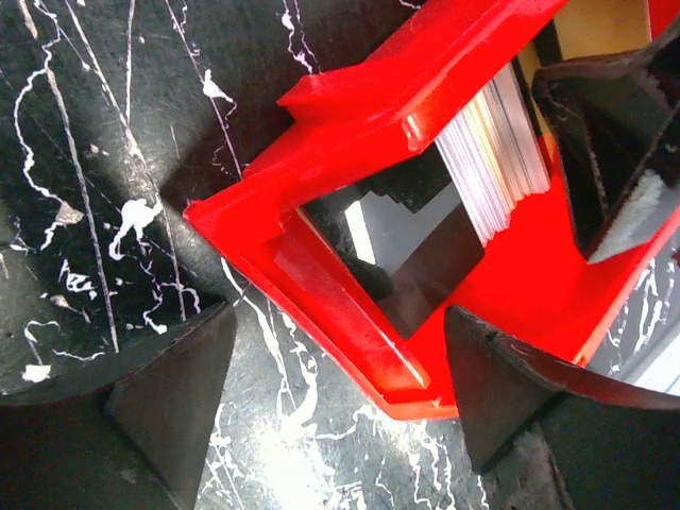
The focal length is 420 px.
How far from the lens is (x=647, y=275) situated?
1.165 ft

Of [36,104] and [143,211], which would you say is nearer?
[36,104]

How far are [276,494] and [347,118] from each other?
167mm

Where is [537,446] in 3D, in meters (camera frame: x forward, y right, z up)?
(0.077, 0.037, -0.035)

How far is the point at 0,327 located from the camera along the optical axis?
116mm

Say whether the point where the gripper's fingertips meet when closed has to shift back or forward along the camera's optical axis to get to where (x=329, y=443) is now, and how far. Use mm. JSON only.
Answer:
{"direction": "forward", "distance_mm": 48}

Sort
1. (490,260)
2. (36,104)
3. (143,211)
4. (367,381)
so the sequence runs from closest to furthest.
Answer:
(36,104)
(143,211)
(367,381)
(490,260)

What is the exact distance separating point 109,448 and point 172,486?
0.109 ft

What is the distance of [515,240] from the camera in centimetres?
17.9

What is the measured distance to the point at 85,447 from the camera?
0.209ft

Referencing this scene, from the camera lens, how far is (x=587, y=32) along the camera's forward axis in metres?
0.168

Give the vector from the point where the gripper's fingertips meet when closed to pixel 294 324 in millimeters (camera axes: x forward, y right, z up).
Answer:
(21, -17, -8)

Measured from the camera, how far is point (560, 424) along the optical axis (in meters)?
0.069

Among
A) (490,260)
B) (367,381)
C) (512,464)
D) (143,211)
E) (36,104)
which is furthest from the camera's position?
(490,260)

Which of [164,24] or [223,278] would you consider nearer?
[164,24]

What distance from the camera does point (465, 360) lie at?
0.397ft

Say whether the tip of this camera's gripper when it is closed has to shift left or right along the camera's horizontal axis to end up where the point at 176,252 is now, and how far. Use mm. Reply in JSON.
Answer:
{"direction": "left", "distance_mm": 53}

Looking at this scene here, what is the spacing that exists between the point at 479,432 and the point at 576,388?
0.140 ft

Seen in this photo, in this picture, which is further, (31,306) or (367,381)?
(367,381)

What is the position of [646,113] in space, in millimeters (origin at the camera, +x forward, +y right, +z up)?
(110, 82, 39)

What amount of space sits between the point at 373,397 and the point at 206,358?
72 mm

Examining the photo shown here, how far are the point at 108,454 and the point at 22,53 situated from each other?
10.1 centimetres

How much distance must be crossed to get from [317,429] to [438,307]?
3.14 inches

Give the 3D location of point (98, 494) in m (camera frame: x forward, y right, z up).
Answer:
(0.071, -0.042, -0.041)

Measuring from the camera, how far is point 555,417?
2.81 inches

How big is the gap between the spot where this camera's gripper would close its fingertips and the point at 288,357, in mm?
37

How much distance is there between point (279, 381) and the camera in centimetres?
17.3
